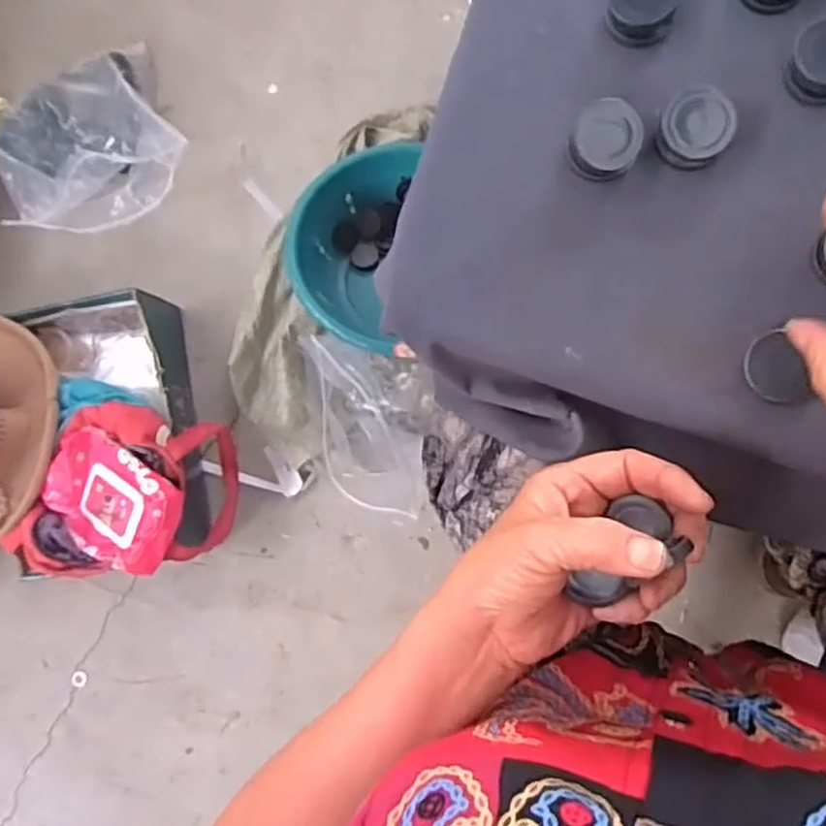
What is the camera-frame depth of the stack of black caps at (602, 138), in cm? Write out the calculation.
Edges: (607, 97), (607, 180)
True size parallel to the image plane ~ 4.1 cm
Apparent size = 180 - 97 = 83 px
Focal length ~ 720 px
Depth = focal length * true size / apparent size = 720 * 4.1 / 83 = 35.6 cm
